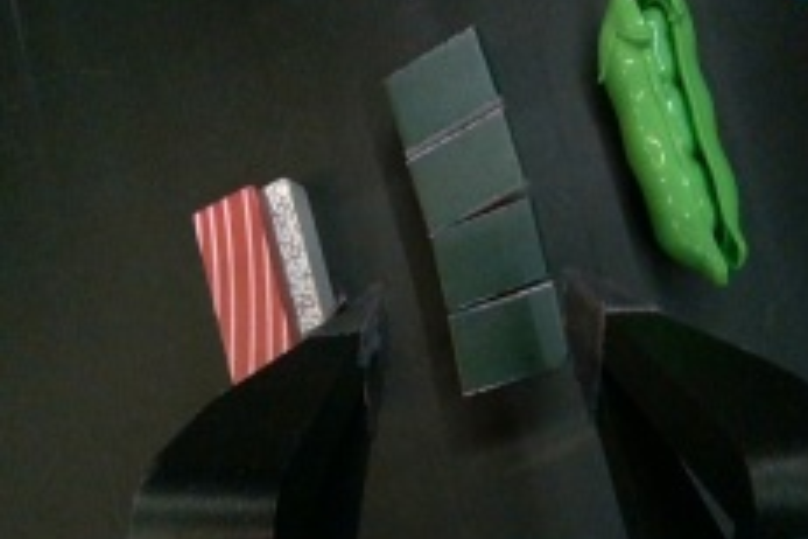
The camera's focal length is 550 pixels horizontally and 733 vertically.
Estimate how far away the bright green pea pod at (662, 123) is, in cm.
18.7
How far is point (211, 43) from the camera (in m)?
0.23
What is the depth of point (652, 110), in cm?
19.4
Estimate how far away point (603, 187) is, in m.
0.22
